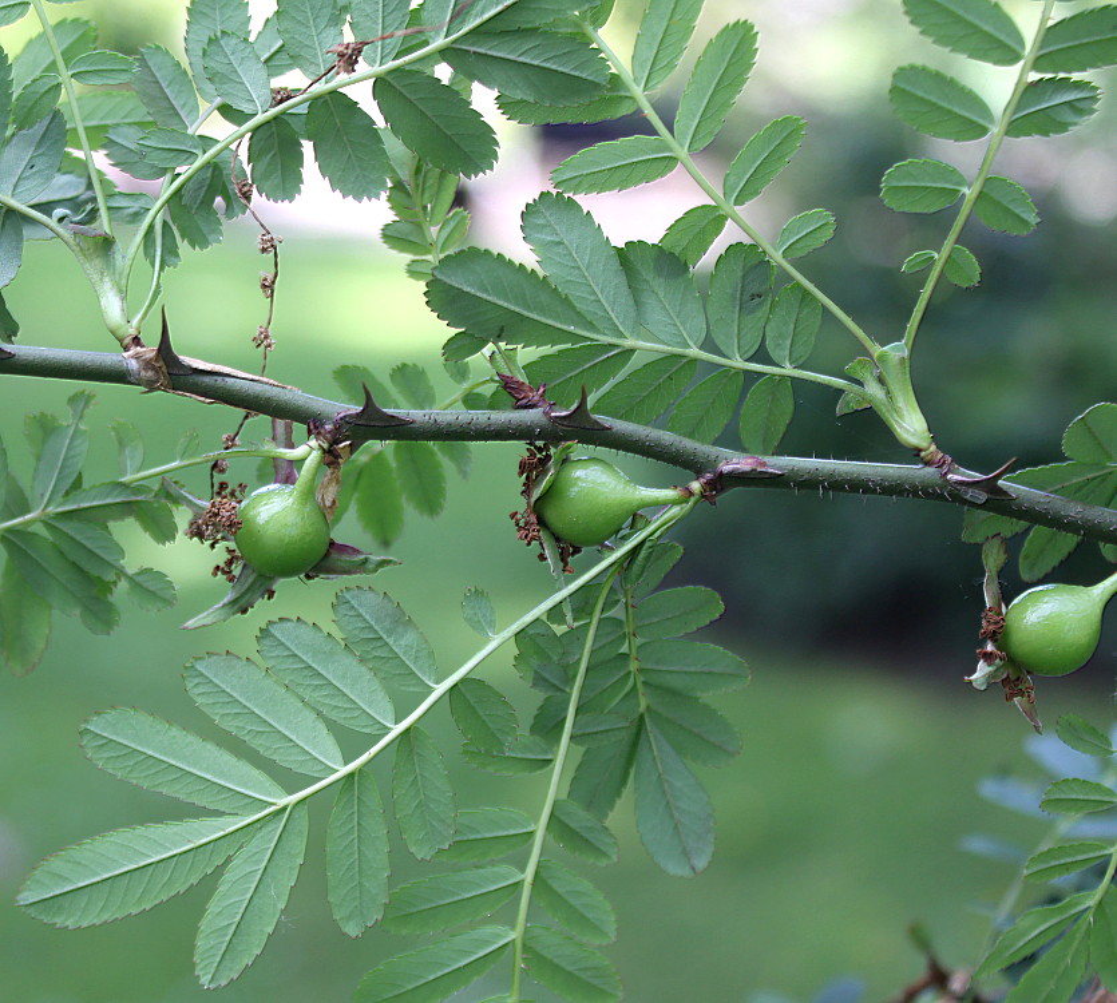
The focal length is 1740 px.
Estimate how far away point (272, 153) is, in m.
0.217
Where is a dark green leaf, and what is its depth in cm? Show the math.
Position in the image: (250, 898)
Opposite edges: (204, 986), (301, 803)
Span in the image = sqrt((301 - 204)^2 + (986 - 803)^2) = 207 px
Physical span: about 2.3 cm
Depth = focal length * physical span / span in the image = 1740 * 2.3 / 207 = 19.3 cm
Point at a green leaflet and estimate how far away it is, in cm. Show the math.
Position in the image: (126, 869)
Opposite edges: (19, 904), (249, 829)
Span in the image = sqrt((249 - 19)^2 + (904 - 829)^2) = 242 px
Physical span: about 2.6 cm
Depth = focal length * physical span / span in the image = 1740 * 2.6 / 242 = 18.7 cm
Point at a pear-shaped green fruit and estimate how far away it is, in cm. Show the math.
Position in the image: (594, 502)
Opposite edges: (535, 508), (684, 495)
Span in the image = sqrt((684 - 535)^2 + (508 - 495)^2) = 150 px
Physical span: about 1.7 cm
Depth = focal length * physical span / span in the image = 1740 * 1.7 / 150 = 19.7 cm
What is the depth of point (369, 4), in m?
0.200
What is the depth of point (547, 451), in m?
0.198
